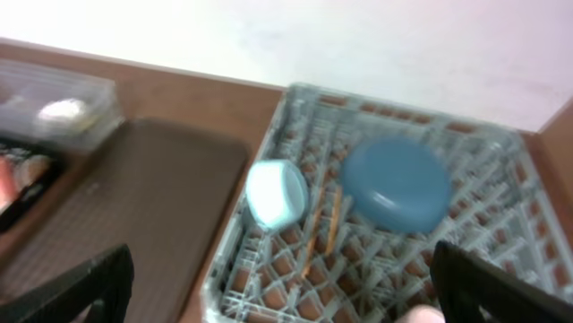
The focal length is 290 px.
(1) What is the distance between the camera and the surface at x=290, y=188?
Solution: 46.0 centimetres
(2) Depth comparison between the surface at x=424, y=205 and the surface at x=110, y=266: which is farther?
Solution: The surface at x=424, y=205
(3) Estimate the distance from the camera to the surface at x=356, y=121.
Solution: 65.9 centimetres
(4) What is the depth value of the surface at x=475, y=15?
Solution: 58.0 centimetres
(5) How far off is the surface at x=525, y=275 from whoever took this picture?
Solution: 45.5 centimetres
